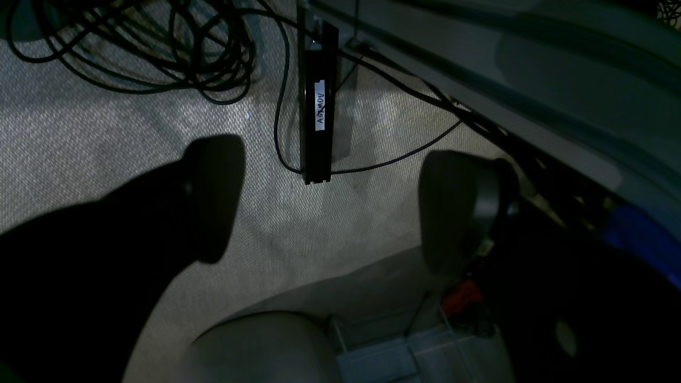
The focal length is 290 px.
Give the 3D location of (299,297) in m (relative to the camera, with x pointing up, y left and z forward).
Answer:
(-0.415, 0.188, 1.167)

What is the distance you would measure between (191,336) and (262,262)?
1.545ft

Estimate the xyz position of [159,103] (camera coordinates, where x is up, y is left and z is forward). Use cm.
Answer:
(18.1, 37.3, 57.6)

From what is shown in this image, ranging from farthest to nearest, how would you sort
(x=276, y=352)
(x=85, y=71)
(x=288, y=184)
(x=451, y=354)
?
1. (x=451, y=354)
2. (x=276, y=352)
3. (x=288, y=184)
4. (x=85, y=71)

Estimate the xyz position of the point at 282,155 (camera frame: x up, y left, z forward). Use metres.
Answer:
(0.098, 0.161, 0.732)

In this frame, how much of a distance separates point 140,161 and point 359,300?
3.437ft

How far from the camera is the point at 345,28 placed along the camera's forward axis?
0.350 m

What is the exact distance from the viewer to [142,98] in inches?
22.12

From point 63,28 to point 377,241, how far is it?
0.966m

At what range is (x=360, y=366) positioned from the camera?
73.41 inches

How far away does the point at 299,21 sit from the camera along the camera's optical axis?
0.539 meters

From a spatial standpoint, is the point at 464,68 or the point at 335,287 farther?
the point at 335,287

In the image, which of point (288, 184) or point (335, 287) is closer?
point (288, 184)

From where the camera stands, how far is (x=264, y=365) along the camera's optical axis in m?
1.010

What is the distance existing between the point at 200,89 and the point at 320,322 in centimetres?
115.1

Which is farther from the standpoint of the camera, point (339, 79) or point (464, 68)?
point (339, 79)

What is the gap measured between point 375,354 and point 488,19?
2114 mm

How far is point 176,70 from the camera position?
1.770ft

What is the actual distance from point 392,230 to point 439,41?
0.904 m

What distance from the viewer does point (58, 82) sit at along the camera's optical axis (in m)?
0.508

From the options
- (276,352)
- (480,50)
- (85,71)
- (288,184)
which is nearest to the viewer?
(480,50)

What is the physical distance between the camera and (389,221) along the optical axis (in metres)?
1.036

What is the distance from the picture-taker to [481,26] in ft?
0.574
